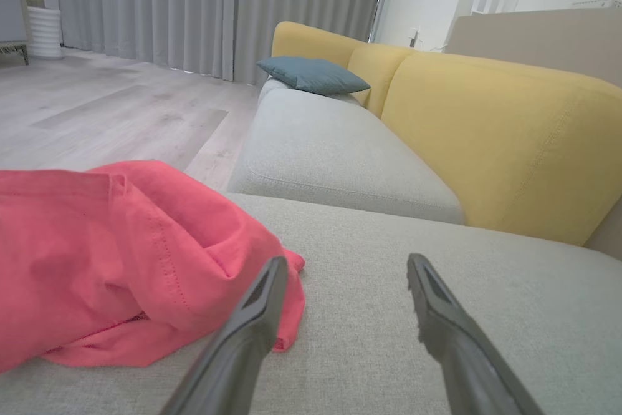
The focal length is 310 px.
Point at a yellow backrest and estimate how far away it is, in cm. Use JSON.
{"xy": [529, 135], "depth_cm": 65.3}
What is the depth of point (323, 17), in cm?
315.8
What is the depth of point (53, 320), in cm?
18.2
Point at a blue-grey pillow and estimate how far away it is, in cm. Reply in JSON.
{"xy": [318, 77], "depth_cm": 158.6}
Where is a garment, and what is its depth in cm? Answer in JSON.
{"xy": [105, 258], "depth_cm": 18.0}
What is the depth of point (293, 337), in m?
0.244
